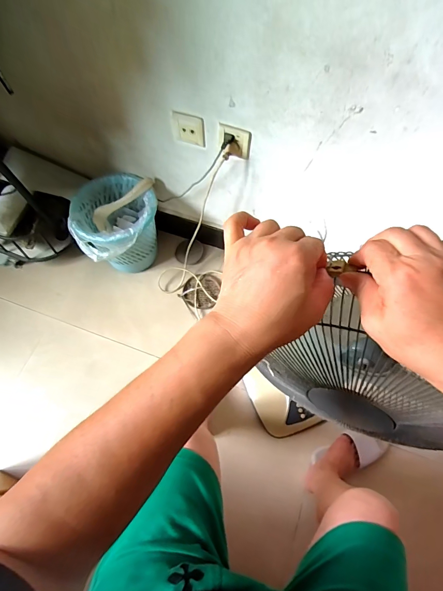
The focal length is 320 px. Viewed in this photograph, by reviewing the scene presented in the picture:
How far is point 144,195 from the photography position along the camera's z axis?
1.077 metres

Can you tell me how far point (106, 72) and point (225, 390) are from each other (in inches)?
35.38

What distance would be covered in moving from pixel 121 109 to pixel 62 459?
93.1cm

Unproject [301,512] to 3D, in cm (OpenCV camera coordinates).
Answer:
(22.6, 61.0, 90.9)

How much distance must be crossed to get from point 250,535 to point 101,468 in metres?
0.889

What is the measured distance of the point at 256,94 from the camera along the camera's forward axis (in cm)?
70.7

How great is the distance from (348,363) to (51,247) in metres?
1.107

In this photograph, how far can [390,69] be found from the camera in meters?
0.588

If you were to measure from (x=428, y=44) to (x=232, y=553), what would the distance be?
1.214m

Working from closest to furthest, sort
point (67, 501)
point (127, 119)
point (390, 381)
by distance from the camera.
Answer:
point (67, 501) < point (390, 381) < point (127, 119)

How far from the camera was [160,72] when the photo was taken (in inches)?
28.98

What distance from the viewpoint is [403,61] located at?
1.881 ft

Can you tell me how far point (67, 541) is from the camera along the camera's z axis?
0.208m

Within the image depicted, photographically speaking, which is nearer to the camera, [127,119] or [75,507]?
[75,507]

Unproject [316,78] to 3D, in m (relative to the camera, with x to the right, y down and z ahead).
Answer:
(0.186, -0.425, 0.634)

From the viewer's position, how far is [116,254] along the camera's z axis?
1038mm

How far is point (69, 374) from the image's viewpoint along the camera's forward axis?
49.87 inches

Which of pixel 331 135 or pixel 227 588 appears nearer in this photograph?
pixel 227 588

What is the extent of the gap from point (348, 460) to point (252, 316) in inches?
34.27

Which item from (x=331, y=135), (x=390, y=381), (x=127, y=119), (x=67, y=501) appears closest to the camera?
(x=67, y=501)

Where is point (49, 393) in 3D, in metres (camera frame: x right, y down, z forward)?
(-0.688, 0.390, 1.293)

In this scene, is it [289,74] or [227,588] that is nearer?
[227,588]

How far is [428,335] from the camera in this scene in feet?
0.740
